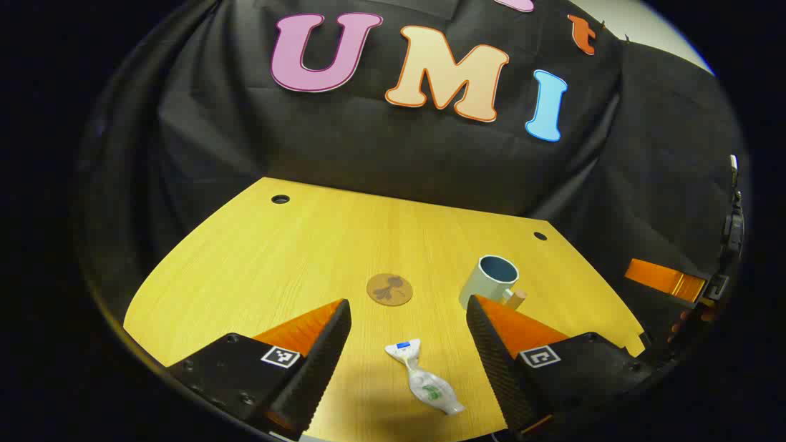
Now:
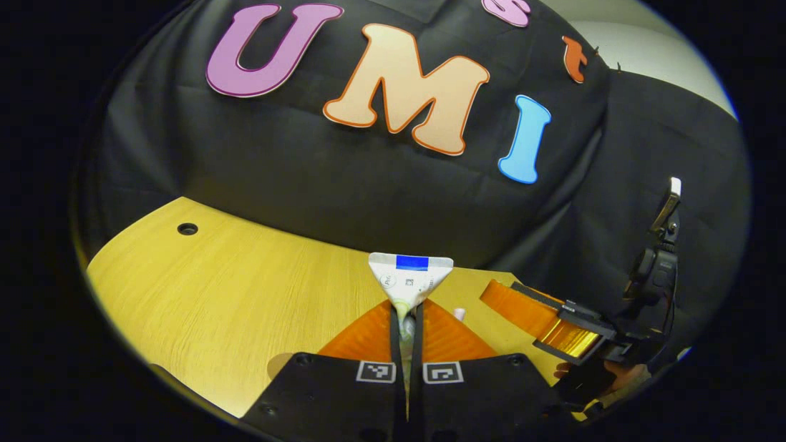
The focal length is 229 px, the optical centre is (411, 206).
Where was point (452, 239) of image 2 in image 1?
[494, 190]
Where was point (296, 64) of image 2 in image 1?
[356, 64]
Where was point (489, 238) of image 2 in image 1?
[525, 189]
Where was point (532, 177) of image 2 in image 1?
[557, 136]
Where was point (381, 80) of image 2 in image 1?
[424, 70]
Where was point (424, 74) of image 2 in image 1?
[456, 62]
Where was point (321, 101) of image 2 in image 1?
[382, 90]
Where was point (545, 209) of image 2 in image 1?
[573, 163]
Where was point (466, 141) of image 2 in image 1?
[497, 110]
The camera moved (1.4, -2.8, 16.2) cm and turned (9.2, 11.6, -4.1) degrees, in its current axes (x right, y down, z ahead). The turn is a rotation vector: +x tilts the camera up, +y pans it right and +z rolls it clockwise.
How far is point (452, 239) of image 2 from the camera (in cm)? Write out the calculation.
Same point in image 1: (494, 190)
Lens distortion: small
Corrected for the turn = (494, 190) rotated by (-9.2, -11.6, 4.1) degrees = (444, 231)
Parallax in x = 444 - 452 = -8 px, too small to triangulate
Depth ≈ 62.9 cm
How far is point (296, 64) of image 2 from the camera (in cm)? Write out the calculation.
Same point in image 1: (356, 64)
Lens distortion: too large to triangulate
Depth ≈ 34.6 cm
